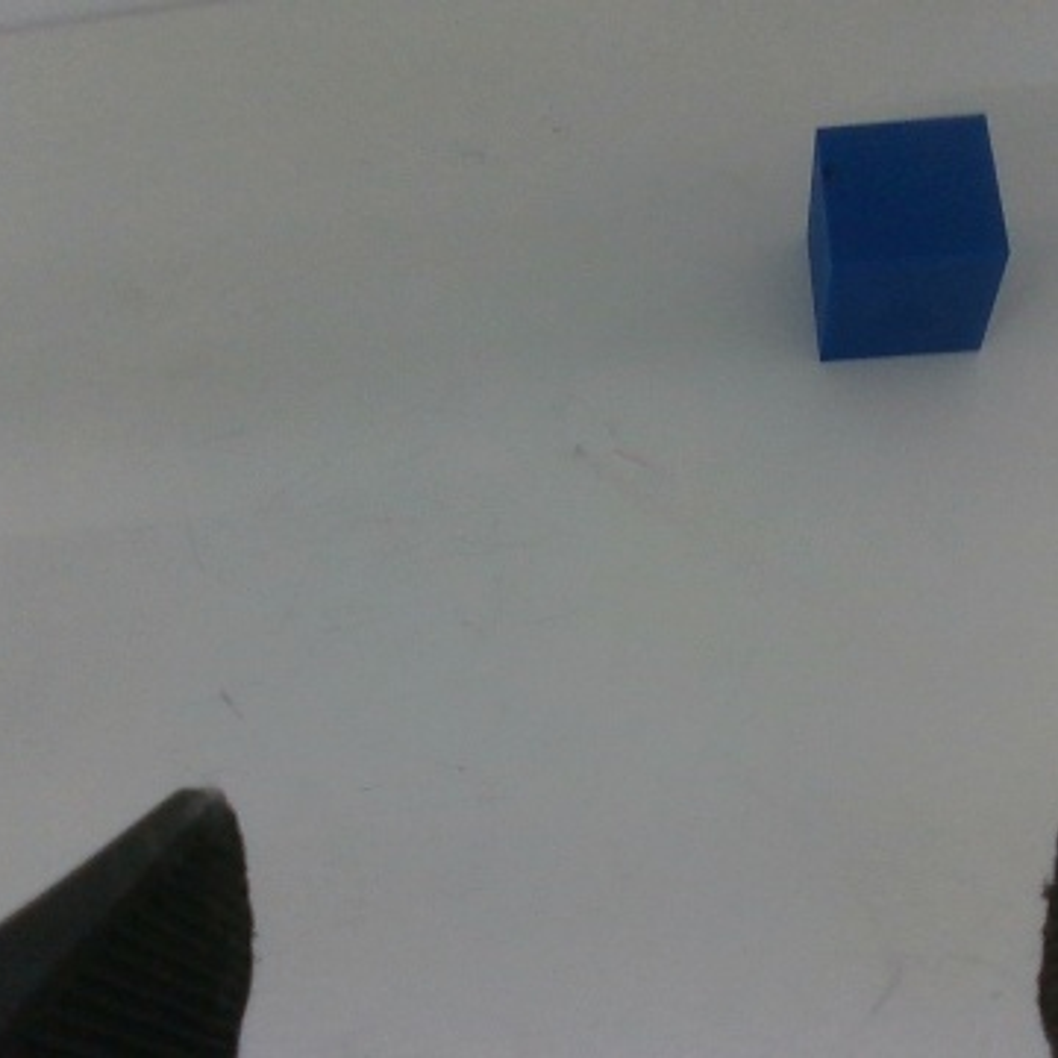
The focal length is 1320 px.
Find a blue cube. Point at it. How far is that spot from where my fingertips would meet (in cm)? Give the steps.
Where the fingertips would meet: pixel (638, 894), depth ≈ 11.9 cm
Blue cube: pixel (906, 239), depth ≈ 38.4 cm
Ahead = object depth - fingertip depth = 38.4 - 11.9 = 26.5 cm
Right of the fingertips ≈ 9.4 cm
Down from the fingertips ≈ -11.8 cm
Straight-line distance = sqrt(ahead^2 + right^2 + down^2) = sqrt(26.5^2 + 9.4^2 + (-11.8)^2) = 30.5 cm
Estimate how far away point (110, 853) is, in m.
0.101
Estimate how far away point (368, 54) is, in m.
0.514
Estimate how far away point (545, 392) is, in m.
0.436
